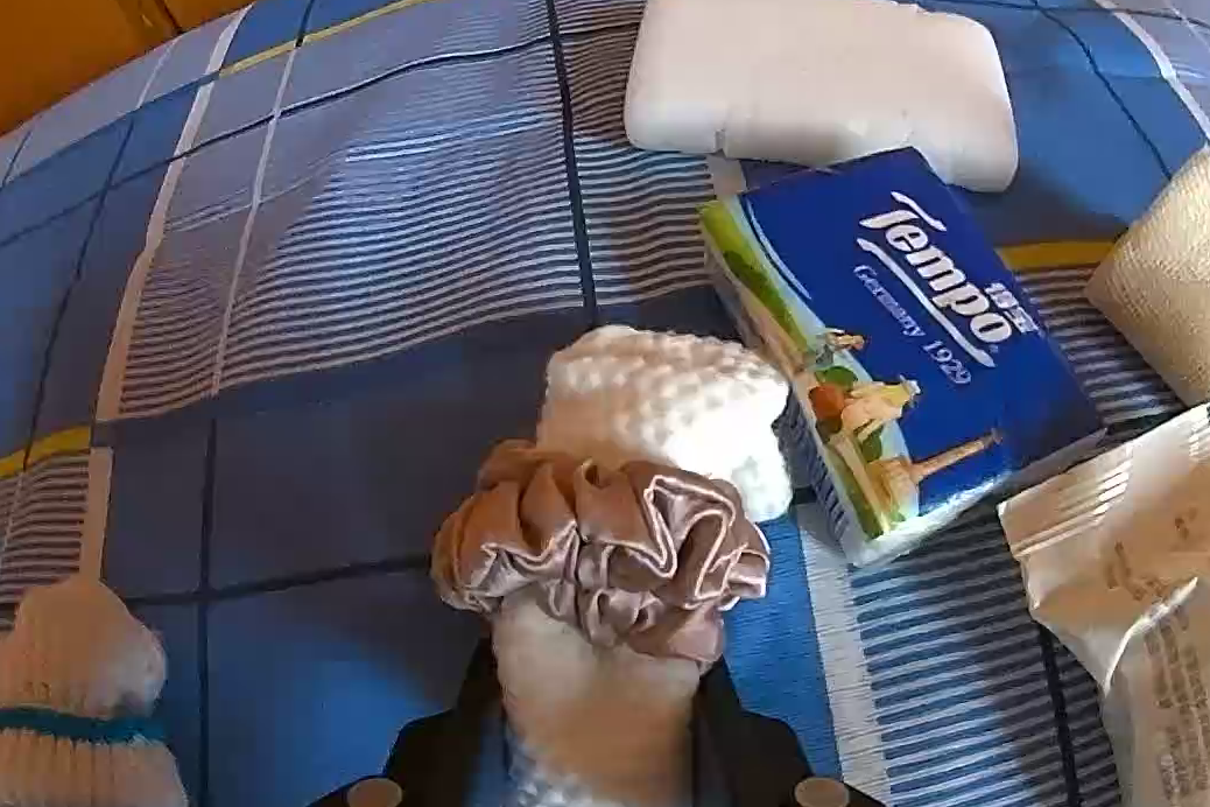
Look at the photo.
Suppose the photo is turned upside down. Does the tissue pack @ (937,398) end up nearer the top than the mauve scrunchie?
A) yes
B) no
B) no
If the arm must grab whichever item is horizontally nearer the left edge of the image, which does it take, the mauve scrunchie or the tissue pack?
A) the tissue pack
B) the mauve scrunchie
B) the mauve scrunchie
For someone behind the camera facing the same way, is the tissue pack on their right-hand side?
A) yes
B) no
A) yes
